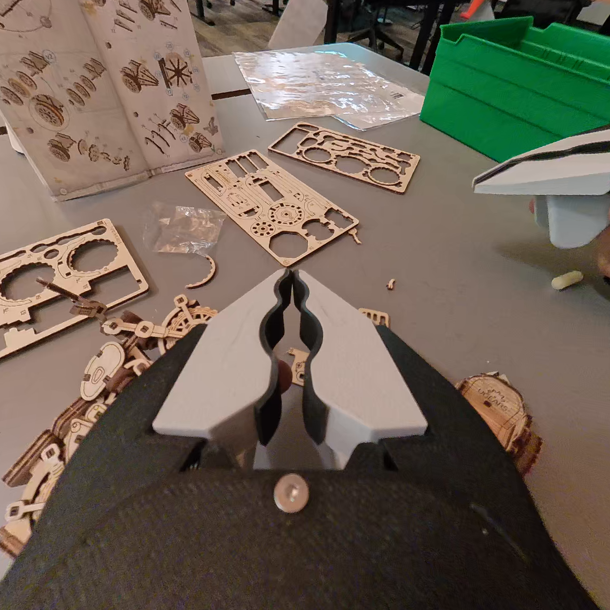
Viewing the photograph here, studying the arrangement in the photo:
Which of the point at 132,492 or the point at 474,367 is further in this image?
the point at 474,367

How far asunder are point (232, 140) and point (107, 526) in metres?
0.39

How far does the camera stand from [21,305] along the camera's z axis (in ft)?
0.62

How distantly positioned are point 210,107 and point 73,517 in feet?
1.15

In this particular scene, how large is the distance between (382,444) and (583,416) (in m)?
0.20

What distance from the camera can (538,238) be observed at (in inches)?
11.40

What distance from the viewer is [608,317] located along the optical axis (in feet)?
0.79

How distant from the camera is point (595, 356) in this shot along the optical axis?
21.7 centimetres

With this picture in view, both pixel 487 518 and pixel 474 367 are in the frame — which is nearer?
pixel 487 518

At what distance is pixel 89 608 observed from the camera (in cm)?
3.9

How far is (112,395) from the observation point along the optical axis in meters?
0.14

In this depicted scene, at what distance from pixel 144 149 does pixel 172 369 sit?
0.953 feet

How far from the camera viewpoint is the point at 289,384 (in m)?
0.18

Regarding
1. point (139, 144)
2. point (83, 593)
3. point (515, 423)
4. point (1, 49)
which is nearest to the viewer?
point (83, 593)

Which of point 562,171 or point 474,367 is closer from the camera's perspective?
point 562,171

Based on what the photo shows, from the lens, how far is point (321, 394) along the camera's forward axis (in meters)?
0.07

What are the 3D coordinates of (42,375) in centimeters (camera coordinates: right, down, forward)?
(-15.6, 4.1, 16.9)

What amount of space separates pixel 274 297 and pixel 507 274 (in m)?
0.24

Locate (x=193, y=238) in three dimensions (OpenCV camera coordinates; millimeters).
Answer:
(-93, -55, 235)

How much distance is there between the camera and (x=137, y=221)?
251 mm

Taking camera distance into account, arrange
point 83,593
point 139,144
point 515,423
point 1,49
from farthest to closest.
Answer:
point 139,144
point 1,49
point 515,423
point 83,593

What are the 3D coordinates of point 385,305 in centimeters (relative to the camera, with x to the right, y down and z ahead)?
(6.0, -0.1, 22.5)

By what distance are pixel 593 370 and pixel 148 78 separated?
429 mm
